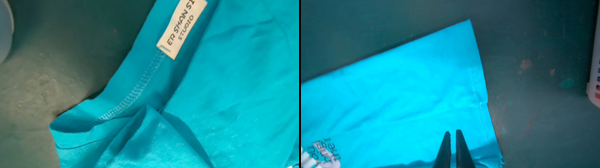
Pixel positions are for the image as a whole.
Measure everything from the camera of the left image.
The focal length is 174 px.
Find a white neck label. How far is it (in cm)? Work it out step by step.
Position in the image: (183, 22)
Opposite edges: (174, 12), (194, 24)
Size in pixels = √((194 - 174)² + (24 - 12)²) = 23 px
Physical size ≈ 1.6 cm
Depth = focal length · physical size / size in pixels = 174 · 1.6 / 23 = 12.1 cm
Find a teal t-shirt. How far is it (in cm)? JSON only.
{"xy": [257, 84], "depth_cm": 14.0}
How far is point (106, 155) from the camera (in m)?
0.127
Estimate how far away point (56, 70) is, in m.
0.113
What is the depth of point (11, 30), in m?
0.094
